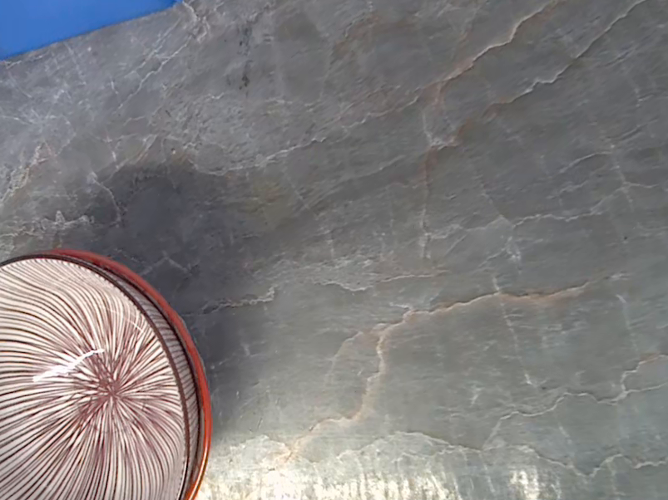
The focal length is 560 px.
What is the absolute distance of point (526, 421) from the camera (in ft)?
0.792

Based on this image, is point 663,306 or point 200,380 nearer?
point 200,380

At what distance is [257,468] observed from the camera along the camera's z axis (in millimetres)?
247

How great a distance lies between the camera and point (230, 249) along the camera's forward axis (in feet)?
0.819

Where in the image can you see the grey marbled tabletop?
[540, 239]

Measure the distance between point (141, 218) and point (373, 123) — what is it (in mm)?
111

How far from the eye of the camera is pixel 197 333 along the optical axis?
25.0 cm

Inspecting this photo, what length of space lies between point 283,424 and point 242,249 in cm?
7.6

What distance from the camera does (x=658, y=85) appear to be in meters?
0.240

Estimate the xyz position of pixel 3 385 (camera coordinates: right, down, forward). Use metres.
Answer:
(-0.136, 0.053, 0.208)

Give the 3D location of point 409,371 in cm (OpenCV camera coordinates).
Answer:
(2.9, 4.9, 24.4)

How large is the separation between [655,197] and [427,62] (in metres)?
0.097

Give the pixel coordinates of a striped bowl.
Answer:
(55, 419)

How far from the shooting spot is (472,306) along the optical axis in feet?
0.798

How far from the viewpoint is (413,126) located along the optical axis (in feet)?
0.805

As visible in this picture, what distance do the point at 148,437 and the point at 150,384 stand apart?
0.068ft

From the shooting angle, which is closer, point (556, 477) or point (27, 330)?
point (27, 330)

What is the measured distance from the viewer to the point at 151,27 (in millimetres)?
253
